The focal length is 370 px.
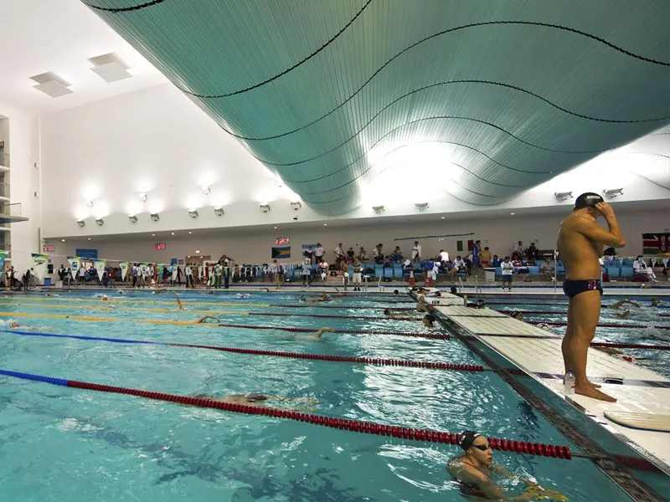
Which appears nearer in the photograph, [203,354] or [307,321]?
[203,354]

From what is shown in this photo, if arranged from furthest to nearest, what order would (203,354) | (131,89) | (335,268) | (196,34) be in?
(131,89)
(335,268)
(203,354)
(196,34)

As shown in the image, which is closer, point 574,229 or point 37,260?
point 574,229

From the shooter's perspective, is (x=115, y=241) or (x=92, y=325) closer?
(x=92, y=325)

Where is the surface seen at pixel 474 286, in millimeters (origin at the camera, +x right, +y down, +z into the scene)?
(4842, 1236, 12984)

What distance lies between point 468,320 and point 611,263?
1061 cm

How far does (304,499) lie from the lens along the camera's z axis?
5.80 ft

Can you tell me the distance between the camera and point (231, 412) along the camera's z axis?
2.74 meters

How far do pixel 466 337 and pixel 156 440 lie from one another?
12.7 feet

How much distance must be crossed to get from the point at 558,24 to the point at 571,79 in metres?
1.15

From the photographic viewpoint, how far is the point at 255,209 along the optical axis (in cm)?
1667

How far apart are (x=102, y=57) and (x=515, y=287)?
63.4 ft

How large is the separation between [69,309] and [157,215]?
9651 mm

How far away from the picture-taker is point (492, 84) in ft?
18.0

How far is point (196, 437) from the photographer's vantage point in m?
2.37

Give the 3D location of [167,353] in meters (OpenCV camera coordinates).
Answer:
(-2.02, 1.24, 4.52)

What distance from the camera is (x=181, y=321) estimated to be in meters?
6.86

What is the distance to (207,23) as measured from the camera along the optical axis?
3238mm

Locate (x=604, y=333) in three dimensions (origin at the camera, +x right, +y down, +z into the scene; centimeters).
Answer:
(379, 116, 527)

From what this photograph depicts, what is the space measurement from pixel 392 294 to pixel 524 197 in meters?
6.36

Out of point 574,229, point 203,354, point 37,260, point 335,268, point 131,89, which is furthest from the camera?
point 131,89

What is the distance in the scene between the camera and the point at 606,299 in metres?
9.03

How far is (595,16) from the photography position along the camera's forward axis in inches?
148
